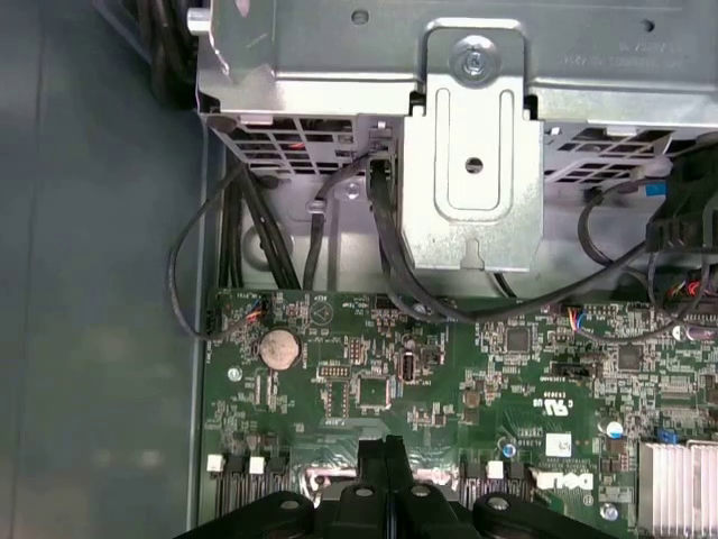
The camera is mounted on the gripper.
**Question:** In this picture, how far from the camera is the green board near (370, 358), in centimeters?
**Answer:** Roughly 23.1 centimeters from the viewpoint.

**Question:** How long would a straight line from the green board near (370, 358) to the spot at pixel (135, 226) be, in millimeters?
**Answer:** Best guess: 127 millimeters.

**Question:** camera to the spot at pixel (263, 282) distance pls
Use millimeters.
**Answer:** The depth is 250 millimeters.

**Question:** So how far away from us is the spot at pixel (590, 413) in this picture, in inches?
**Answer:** It's 9.0 inches away.

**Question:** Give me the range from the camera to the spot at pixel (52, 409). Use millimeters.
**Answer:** Looks like 122 millimeters.

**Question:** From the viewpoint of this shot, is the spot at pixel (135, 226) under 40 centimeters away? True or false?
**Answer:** true

